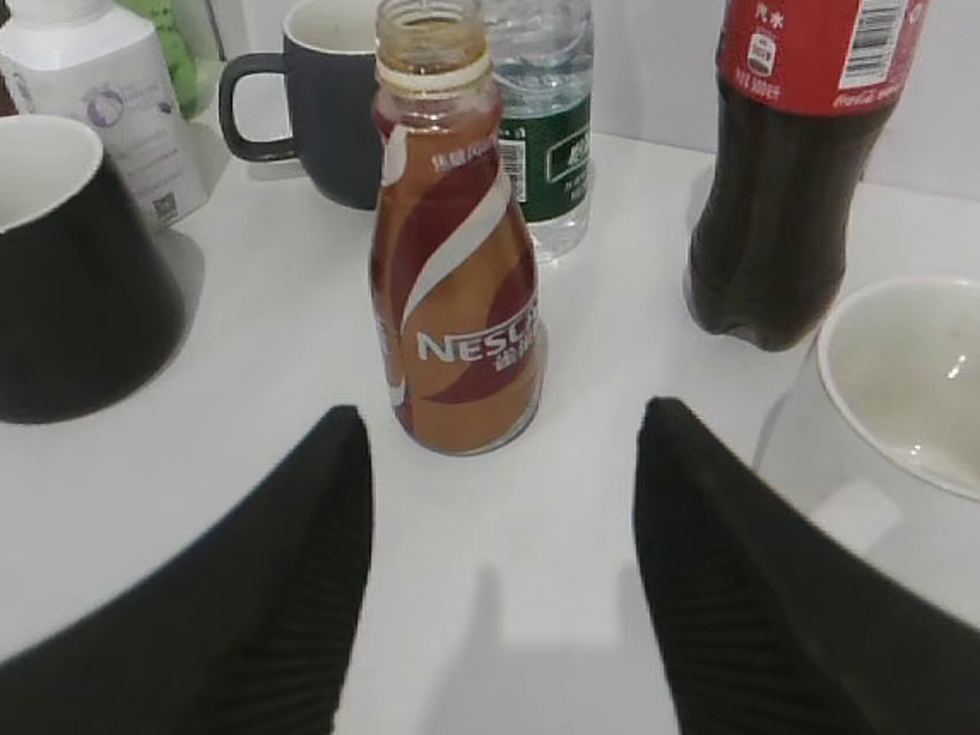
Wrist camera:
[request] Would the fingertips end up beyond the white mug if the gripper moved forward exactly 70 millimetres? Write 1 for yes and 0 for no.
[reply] 0
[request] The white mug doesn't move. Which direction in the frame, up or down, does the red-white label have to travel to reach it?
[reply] down
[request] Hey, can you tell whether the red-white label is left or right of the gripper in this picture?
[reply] right
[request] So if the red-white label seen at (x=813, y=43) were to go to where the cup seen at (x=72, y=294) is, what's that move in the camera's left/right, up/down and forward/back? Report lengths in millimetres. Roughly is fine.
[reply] 253 millimetres to the left, then 78 millimetres down, then 43 millimetres forward
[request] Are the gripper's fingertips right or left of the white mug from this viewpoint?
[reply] left
